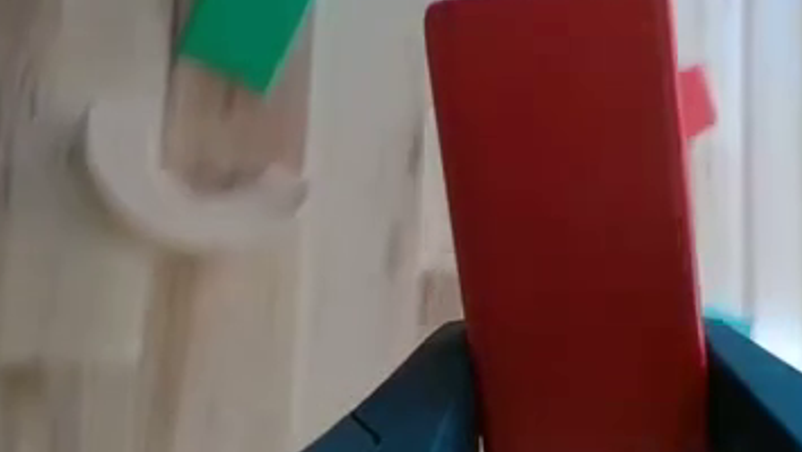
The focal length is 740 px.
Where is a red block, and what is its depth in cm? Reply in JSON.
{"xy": [570, 222], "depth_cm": 8.8}
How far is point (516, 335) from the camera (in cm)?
8.9
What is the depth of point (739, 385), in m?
0.083
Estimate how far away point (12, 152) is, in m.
0.194
